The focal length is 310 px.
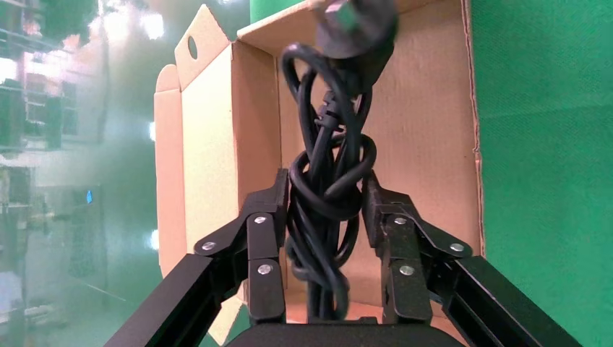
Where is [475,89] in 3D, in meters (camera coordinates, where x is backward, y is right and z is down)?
(-0.222, 0.123, -0.060)

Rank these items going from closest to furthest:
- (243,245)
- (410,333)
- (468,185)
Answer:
(410,333) → (243,245) → (468,185)

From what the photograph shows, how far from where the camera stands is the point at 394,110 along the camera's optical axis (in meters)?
0.253

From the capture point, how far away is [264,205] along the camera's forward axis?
0.128 meters

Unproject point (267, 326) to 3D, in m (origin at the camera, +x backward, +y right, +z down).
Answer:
(-0.072, -0.008, 0.035)

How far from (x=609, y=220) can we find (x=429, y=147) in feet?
0.355

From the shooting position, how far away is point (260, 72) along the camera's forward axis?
29.2 centimetres

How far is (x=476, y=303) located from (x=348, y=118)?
0.274 feet

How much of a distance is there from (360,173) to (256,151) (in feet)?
0.522

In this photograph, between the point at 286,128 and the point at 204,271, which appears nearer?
the point at 204,271

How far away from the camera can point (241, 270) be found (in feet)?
0.370

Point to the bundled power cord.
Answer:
(329, 144)

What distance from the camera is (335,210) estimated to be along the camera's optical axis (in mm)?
142

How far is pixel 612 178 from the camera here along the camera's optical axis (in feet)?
0.620

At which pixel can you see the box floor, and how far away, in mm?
[426, 144], 242 mm

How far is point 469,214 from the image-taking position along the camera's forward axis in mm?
230

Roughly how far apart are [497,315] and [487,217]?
6.36 inches

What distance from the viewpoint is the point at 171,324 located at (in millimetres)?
82

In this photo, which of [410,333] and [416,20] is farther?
[416,20]
